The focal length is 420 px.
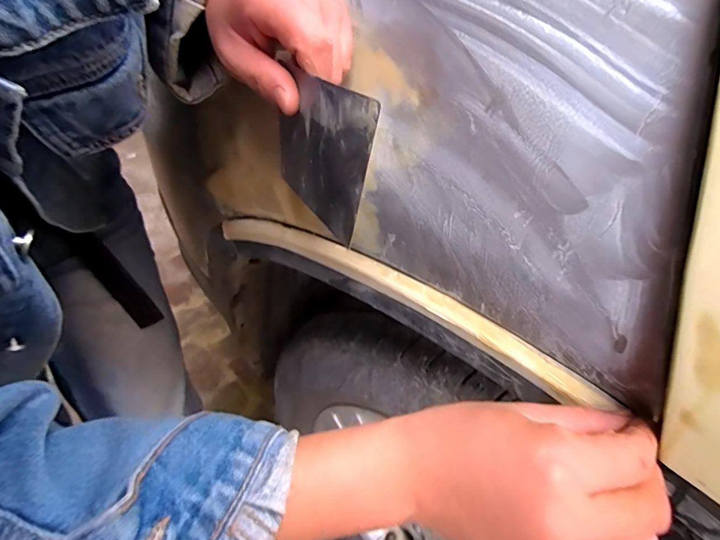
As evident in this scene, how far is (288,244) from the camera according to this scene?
400 mm

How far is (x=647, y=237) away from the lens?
18.9 centimetres

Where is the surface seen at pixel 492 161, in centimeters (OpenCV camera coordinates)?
(7.5, -6.1, 23.2)

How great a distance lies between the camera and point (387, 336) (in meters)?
0.486

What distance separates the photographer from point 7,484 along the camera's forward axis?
0.184 metres

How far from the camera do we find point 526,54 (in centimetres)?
21.1

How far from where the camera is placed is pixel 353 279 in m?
0.349

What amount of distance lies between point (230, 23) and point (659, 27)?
0.216 metres

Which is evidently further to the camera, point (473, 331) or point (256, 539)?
point (473, 331)

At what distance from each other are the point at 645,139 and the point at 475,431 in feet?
0.511

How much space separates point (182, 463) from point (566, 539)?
6.72 inches

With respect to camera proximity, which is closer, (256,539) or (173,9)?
(256,539)

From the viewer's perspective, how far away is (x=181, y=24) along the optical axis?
27.1 centimetres

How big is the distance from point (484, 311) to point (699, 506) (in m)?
0.152

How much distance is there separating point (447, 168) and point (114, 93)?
0.665ft

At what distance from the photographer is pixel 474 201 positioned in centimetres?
24.2

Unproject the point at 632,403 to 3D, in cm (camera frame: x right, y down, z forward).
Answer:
(14.8, 7.3, 22.2)

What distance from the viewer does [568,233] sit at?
0.212 meters

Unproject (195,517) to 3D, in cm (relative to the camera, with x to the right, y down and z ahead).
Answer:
(-6.9, 10.5, 18.1)

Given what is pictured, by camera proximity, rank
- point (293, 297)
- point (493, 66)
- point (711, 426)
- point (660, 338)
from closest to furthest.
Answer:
point (711, 426)
point (660, 338)
point (493, 66)
point (293, 297)

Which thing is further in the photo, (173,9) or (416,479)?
(173,9)

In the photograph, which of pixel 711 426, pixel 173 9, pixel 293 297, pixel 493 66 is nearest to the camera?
pixel 711 426

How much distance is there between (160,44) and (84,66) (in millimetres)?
72
